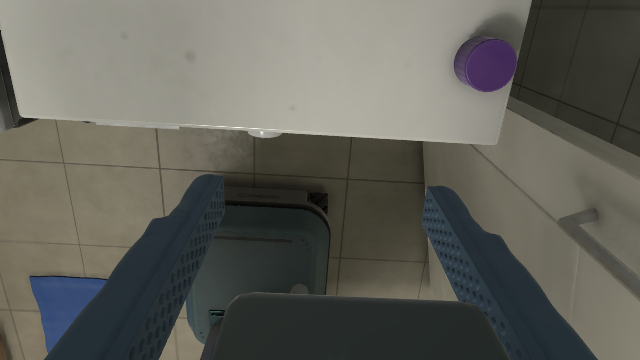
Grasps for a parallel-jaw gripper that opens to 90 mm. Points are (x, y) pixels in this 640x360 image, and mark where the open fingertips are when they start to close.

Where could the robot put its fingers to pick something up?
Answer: [[465, 94], [496, 28]]

